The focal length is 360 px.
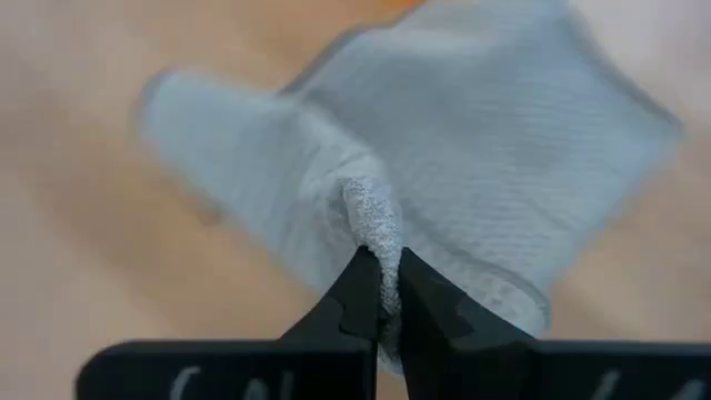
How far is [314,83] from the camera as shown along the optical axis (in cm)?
19.9

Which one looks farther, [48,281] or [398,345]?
[48,281]

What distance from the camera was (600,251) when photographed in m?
0.189

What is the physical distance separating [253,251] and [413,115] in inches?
4.31

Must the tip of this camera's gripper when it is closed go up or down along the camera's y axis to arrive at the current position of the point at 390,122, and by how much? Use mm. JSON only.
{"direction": "up", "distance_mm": 61}

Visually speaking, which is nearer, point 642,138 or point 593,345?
point 593,345

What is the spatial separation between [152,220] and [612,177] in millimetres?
246

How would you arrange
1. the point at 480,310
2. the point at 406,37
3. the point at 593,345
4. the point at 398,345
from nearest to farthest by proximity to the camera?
the point at 593,345, the point at 480,310, the point at 398,345, the point at 406,37

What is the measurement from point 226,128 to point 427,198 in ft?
0.359

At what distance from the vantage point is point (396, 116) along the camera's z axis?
19.4 cm

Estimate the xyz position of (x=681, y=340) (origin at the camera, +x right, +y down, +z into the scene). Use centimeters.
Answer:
(16.6, 7.1, 18.1)

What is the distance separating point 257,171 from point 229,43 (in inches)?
3.64

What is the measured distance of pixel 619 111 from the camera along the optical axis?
0.690 feet

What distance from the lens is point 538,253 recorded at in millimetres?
176

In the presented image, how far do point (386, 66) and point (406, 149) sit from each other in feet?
0.159

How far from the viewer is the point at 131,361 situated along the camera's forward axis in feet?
0.115

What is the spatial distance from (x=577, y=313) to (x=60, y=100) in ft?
0.974

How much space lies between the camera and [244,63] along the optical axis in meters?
0.211

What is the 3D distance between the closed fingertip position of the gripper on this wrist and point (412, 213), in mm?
74

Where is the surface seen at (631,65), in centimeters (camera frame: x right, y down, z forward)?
(17.7, -8.7, 22.7)

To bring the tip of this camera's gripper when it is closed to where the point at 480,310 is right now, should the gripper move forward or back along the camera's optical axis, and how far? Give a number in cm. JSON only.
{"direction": "back", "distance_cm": 4.5}

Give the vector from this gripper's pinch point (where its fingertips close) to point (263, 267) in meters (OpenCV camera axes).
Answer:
(-0.055, 0.013, 0.065)

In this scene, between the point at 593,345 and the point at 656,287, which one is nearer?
the point at 593,345

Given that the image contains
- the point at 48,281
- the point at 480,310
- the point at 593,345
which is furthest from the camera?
the point at 48,281

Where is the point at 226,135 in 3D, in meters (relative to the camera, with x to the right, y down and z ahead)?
(-0.067, -0.034, 0.185)

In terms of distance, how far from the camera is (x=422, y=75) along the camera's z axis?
0.197 m

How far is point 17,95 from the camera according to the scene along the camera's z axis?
0.639 feet
